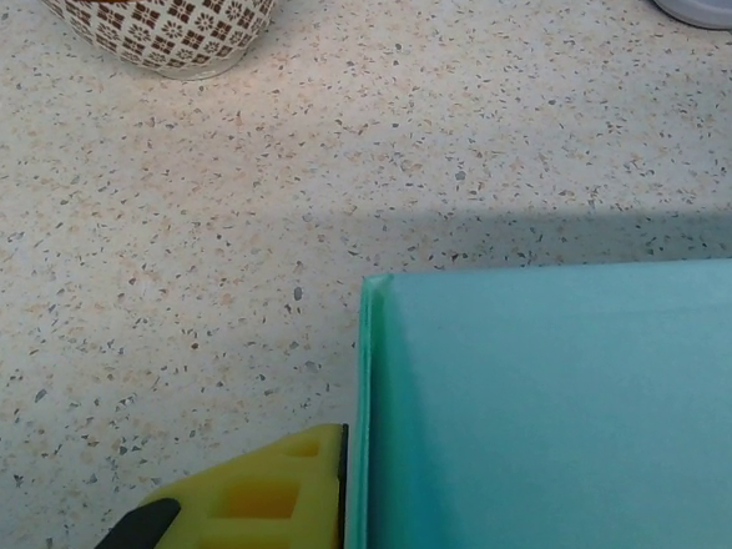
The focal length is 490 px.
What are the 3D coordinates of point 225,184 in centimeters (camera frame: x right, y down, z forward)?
(-6.0, -3.8, 20.5)

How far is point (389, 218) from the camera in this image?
7.75 inches

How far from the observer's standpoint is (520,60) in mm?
238

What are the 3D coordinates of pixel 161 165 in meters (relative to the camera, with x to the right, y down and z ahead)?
(-0.089, -0.048, 0.210)

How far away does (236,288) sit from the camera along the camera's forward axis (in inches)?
7.20

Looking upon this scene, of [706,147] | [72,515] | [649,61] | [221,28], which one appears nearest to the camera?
[72,515]

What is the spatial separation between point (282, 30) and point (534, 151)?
14.2 cm

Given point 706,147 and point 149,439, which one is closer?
point 149,439

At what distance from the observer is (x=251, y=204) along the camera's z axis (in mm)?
200

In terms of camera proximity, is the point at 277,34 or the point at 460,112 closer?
the point at 460,112

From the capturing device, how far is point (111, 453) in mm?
156

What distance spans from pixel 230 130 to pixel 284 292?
3.40 inches

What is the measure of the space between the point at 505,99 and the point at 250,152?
0.12 metres

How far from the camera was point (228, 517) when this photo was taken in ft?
0.21

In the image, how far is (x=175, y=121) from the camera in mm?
221

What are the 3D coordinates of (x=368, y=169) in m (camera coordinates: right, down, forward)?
(0.001, -0.045, 0.208)

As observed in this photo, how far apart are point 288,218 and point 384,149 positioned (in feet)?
0.18

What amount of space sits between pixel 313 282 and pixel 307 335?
0.02m

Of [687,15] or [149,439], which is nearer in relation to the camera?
[149,439]

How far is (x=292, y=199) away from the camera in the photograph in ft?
0.66

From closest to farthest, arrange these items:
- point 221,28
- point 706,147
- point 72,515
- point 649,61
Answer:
point 72,515 → point 221,28 → point 706,147 → point 649,61

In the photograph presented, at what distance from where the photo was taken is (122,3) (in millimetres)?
164

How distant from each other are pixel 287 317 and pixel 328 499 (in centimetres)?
11.8
